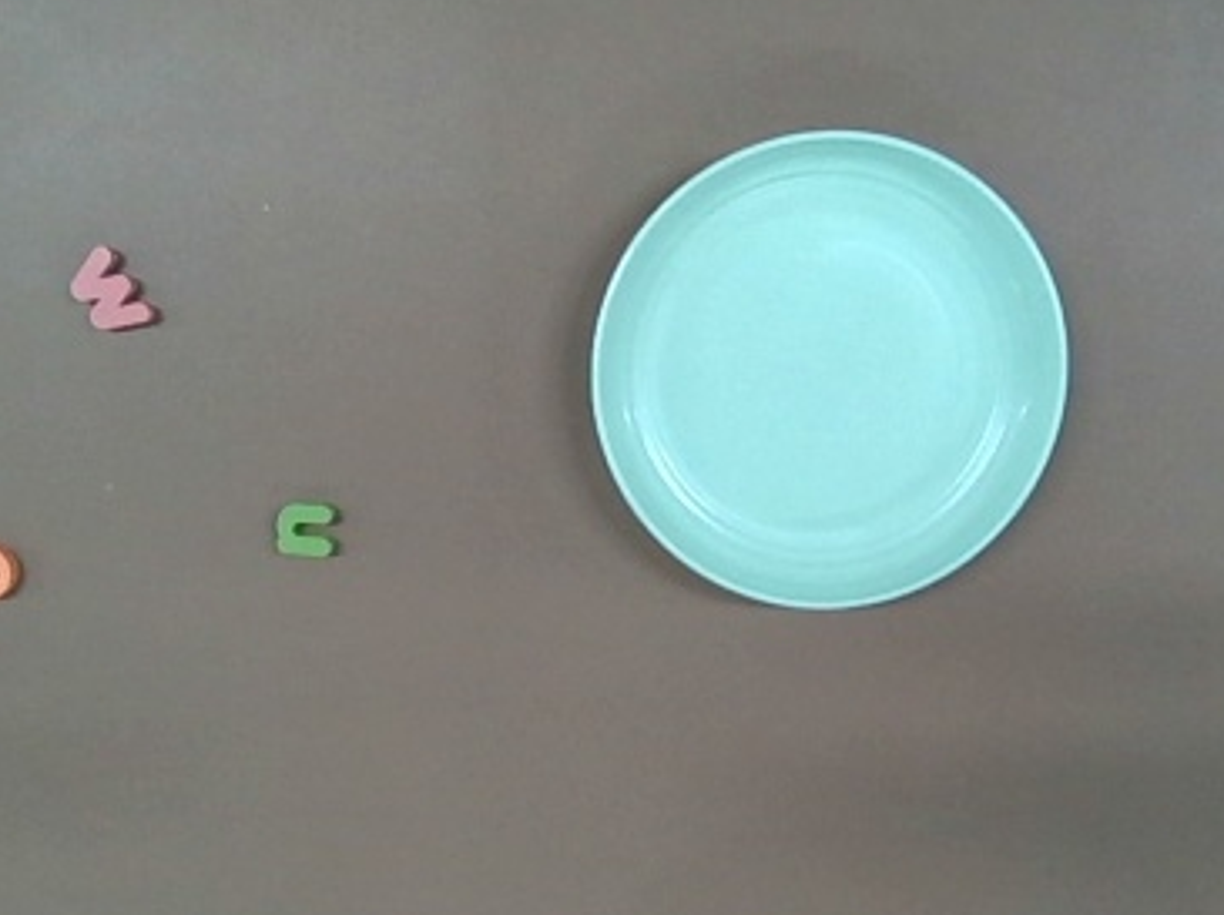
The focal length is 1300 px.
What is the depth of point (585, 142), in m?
0.545
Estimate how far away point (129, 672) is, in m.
0.589
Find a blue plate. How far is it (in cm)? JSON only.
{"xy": [829, 326], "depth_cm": 55.4}
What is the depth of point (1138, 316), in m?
0.558
